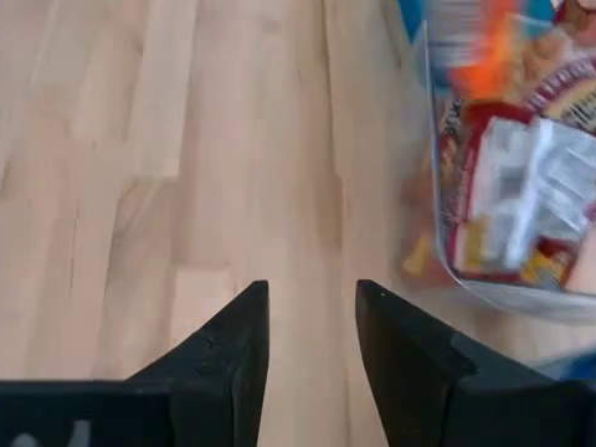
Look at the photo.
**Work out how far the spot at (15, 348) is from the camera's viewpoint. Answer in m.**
I'd estimate 0.263 m.

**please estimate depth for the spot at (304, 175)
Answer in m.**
It's roughly 0.358 m from the lens.

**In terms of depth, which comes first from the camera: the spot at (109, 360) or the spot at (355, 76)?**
Pretty sure it's the spot at (109, 360).

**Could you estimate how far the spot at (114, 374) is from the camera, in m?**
0.270 m from the camera.

